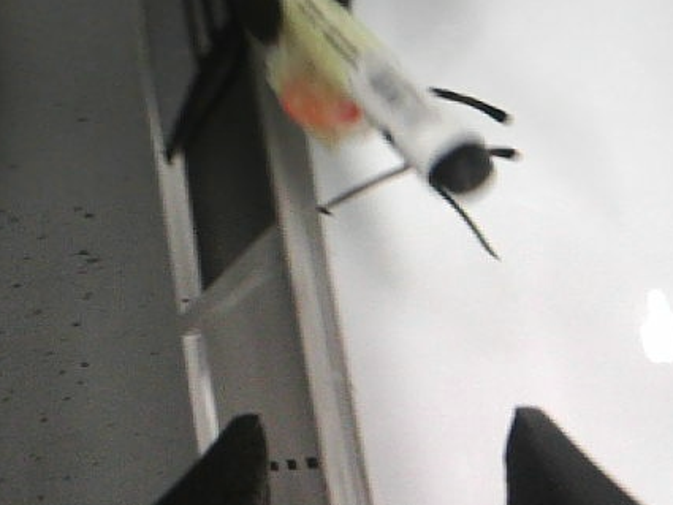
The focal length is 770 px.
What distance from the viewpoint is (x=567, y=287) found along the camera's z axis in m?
0.28

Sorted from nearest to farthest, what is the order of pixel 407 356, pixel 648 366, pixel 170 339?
1. pixel 648 366
2. pixel 407 356
3. pixel 170 339

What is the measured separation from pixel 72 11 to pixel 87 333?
0.48 meters

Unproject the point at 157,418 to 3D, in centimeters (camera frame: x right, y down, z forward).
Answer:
(-24.3, 22.8, 108.5)

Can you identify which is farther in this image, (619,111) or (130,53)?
(130,53)

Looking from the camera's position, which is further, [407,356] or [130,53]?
[130,53]

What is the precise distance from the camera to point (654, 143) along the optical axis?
0.27 m

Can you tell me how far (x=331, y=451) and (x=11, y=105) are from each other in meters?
0.98

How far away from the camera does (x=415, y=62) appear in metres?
0.32

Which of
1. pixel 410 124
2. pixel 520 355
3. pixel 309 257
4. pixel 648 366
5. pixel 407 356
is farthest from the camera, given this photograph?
pixel 309 257

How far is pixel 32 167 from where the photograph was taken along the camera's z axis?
3.683ft

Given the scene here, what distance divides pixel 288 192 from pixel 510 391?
0.416ft

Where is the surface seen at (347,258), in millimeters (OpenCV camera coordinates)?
(5, 3, 326)

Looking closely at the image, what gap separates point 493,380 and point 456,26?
0.465 feet

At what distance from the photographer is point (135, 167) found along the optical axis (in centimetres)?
117.2

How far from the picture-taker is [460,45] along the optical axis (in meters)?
0.31

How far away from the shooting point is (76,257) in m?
1.11

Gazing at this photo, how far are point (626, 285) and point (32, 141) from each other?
1023mm

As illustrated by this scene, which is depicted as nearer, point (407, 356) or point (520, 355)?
point (520, 355)

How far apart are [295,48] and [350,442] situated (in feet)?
0.57

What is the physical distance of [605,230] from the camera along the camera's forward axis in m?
0.28

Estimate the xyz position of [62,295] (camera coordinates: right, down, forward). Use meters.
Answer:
(-0.369, 0.058, 1.087)

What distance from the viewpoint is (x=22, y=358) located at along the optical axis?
104.7 cm
